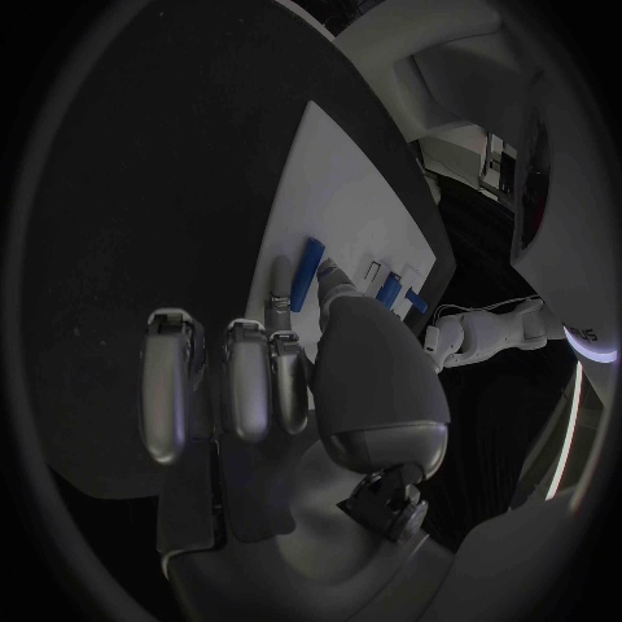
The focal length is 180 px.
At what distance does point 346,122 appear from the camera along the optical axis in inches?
3.96

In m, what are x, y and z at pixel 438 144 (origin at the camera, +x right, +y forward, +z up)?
(0.906, 0.787, 0.915)

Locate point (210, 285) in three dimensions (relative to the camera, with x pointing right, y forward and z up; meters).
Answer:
(-0.070, 0.115, 0.014)

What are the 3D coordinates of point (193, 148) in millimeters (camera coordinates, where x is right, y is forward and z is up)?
(-63, 69, 72)

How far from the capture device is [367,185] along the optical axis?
14.0 cm

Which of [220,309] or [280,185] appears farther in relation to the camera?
[220,309]

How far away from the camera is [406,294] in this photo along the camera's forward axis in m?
0.293

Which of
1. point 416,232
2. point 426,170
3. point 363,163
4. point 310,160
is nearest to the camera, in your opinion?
point 310,160

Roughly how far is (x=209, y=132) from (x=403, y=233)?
23.0 cm

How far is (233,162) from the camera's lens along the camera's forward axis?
8.5 cm

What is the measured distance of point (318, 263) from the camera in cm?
13.5

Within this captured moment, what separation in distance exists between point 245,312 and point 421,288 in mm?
388

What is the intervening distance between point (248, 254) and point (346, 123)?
0.109 metres

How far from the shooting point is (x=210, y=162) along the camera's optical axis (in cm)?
7.8

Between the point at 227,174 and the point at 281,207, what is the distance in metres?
0.040

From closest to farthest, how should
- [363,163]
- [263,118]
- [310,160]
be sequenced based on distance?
[263,118] → [310,160] → [363,163]

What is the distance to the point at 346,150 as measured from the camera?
11.3cm

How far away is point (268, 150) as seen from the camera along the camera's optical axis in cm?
9.2

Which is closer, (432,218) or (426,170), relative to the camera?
(432,218)

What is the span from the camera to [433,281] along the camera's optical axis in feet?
1.307

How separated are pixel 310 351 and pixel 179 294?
0.148m

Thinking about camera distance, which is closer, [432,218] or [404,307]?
[432,218]

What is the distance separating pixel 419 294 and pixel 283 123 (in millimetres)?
403
